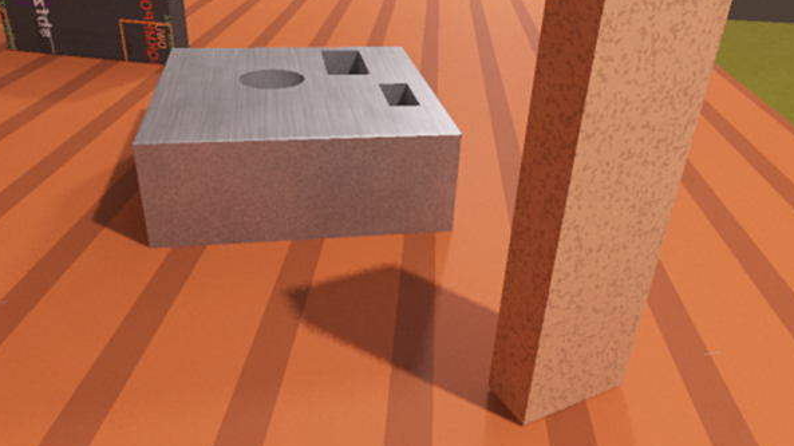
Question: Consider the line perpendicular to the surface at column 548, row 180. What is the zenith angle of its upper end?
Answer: 90 deg.

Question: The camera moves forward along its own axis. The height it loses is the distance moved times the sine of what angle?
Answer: 30 deg.

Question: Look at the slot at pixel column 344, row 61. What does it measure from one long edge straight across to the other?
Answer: 18 mm.

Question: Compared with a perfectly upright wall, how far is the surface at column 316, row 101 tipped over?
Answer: 90 deg.

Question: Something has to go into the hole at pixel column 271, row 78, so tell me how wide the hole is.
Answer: 27 mm.

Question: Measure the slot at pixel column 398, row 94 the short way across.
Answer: 12 mm.

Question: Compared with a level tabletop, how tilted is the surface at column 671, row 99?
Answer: 90 deg.

